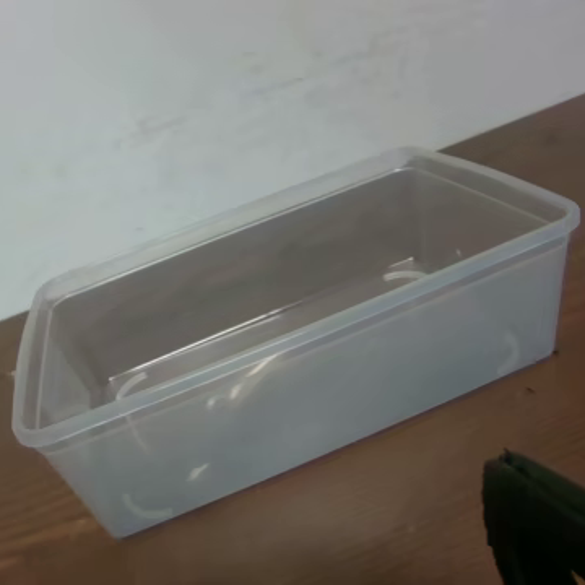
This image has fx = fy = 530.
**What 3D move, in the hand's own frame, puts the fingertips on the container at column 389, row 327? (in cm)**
Right by 8.4 centimeters / down by 6.2 centimeters / forward by 16.7 centimeters

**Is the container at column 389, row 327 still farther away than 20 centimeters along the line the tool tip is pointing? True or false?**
False

